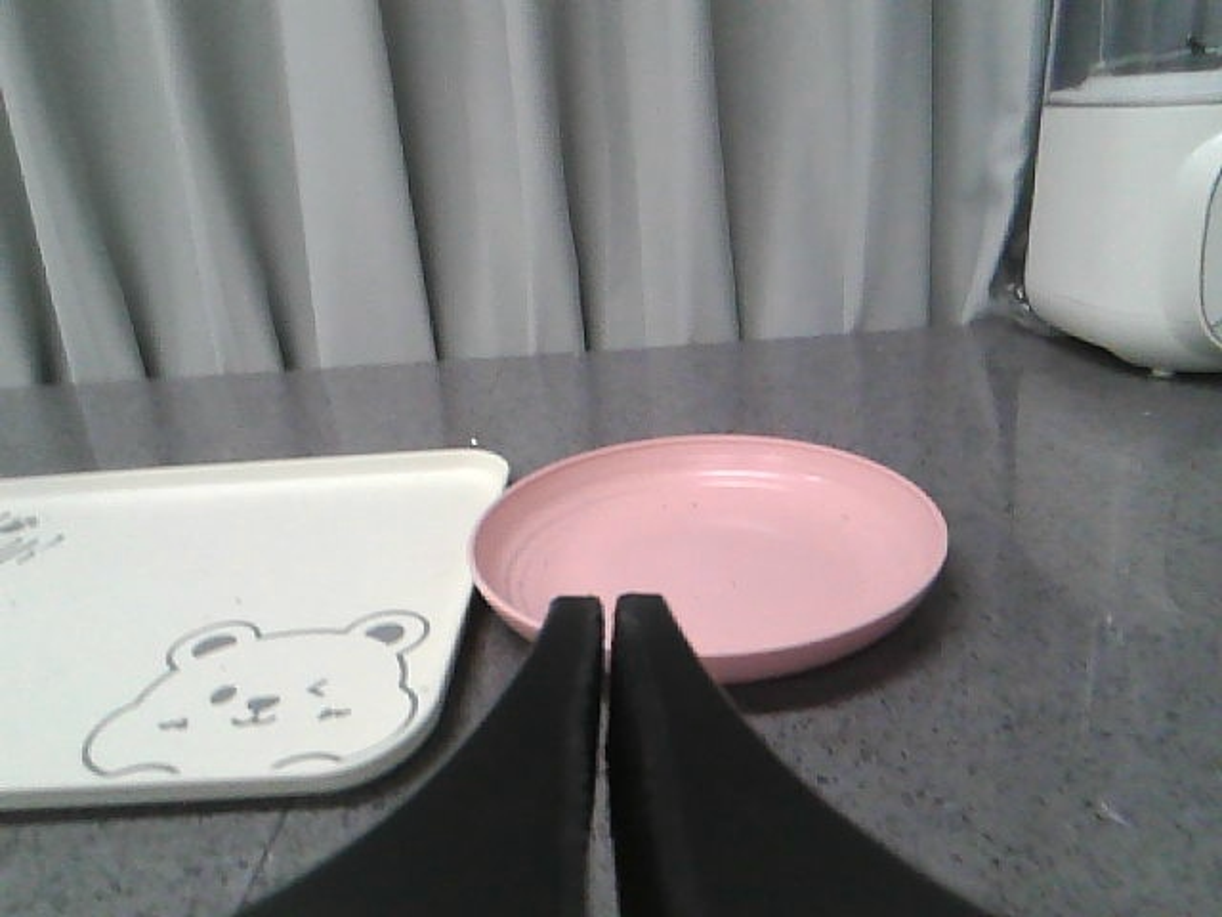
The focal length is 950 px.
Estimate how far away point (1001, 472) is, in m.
0.497
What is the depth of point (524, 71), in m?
0.713
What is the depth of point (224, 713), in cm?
34.1
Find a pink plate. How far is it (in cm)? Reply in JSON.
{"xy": [787, 553], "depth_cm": 41.7}
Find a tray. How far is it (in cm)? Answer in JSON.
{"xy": [226, 631], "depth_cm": 39.5}
